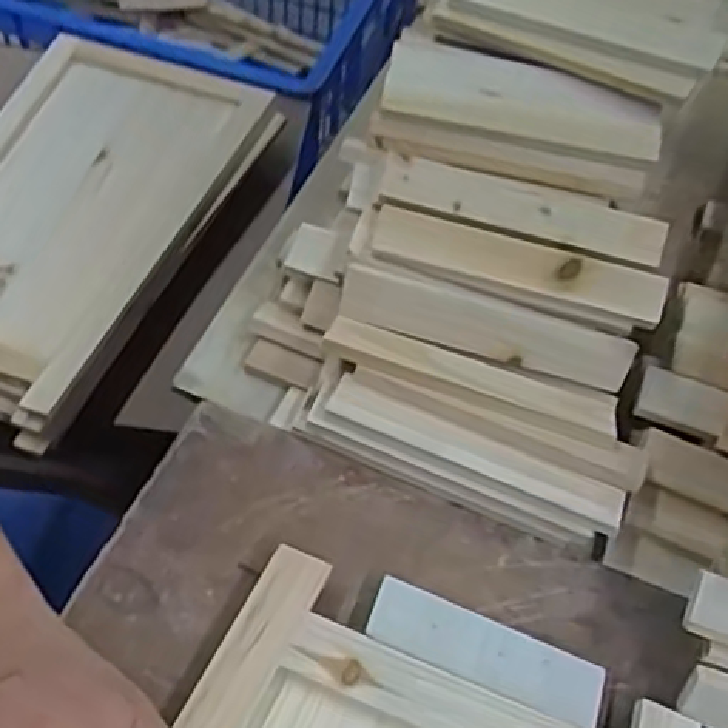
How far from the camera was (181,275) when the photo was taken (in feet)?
2.908

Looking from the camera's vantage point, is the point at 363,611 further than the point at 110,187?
No

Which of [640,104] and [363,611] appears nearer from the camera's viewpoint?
[363,611]

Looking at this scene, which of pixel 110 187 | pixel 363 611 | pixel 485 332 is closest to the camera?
pixel 363 611

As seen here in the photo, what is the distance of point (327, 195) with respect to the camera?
533 millimetres

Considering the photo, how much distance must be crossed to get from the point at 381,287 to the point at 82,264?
59.5cm

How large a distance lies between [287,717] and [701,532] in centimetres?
23.1

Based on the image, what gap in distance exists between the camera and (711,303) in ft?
1.650

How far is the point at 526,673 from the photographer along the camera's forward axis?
15.24 inches

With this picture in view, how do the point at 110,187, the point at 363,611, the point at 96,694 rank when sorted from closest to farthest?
the point at 96,694 → the point at 363,611 → the point at 110,187

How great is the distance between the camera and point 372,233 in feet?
1.537

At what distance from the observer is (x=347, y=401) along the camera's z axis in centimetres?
44.7

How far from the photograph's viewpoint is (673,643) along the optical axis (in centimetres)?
41.7

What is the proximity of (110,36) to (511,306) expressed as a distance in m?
0.799

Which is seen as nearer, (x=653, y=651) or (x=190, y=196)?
(x=653, y=651)

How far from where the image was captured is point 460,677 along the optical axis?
38.2 cm

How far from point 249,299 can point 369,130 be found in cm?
12.4

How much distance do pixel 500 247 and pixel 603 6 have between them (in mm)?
166

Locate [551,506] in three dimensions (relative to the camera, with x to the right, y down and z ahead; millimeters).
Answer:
(94, 72, 430)

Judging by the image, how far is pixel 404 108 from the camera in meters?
0.488

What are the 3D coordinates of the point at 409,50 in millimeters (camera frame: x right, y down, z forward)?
(27, -187, 523)

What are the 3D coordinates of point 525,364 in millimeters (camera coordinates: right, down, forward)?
(86, 1, 463)

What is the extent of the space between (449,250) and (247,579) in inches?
7.91
